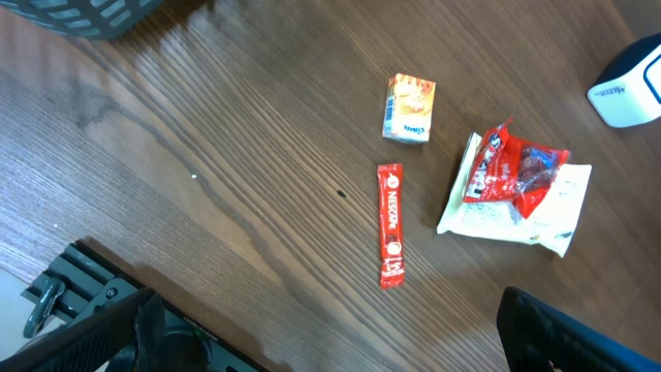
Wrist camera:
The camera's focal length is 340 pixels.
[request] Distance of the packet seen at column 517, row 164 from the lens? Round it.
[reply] 0.39 metres
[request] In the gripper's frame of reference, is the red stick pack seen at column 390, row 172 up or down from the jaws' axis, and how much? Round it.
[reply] down: 0.09 metres
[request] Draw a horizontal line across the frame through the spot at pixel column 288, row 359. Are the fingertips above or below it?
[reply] above
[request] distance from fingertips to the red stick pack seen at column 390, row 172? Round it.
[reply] 0.33 metres
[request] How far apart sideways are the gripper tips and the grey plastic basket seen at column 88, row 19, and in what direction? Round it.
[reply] left: 0.19 metres
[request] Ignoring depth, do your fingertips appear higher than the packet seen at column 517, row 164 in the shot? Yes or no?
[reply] no
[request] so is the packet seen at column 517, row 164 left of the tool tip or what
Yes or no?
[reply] no
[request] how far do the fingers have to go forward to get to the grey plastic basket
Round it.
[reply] 0.22 metres
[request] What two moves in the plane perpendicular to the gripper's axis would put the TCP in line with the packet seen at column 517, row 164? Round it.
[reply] right: 0.22 metres / down: 0.08 metres
